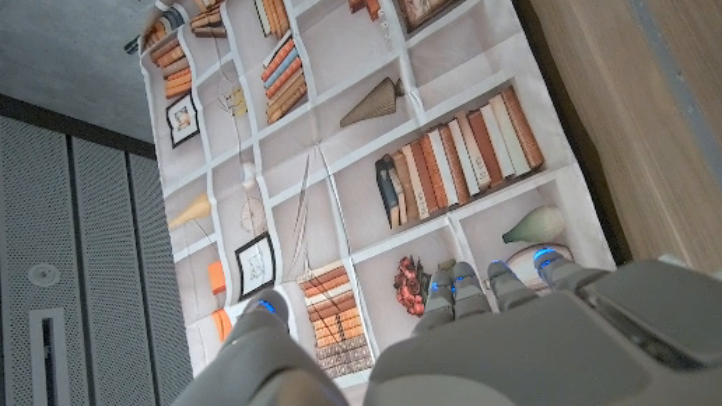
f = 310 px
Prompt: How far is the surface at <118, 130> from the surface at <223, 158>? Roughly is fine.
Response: 109 cm

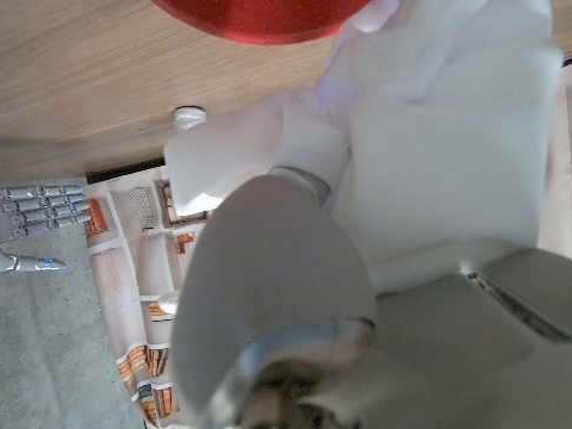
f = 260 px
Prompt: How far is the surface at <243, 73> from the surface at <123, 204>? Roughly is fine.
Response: 77 cm

